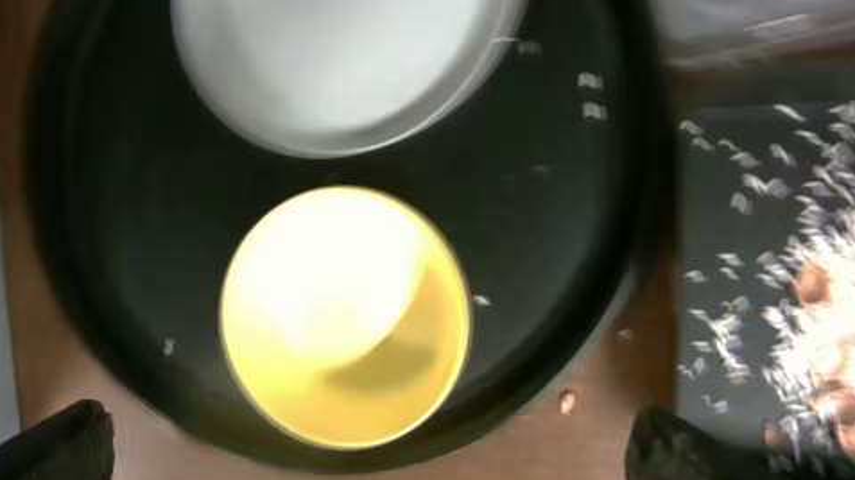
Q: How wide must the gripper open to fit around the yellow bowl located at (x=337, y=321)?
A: 0.124 m
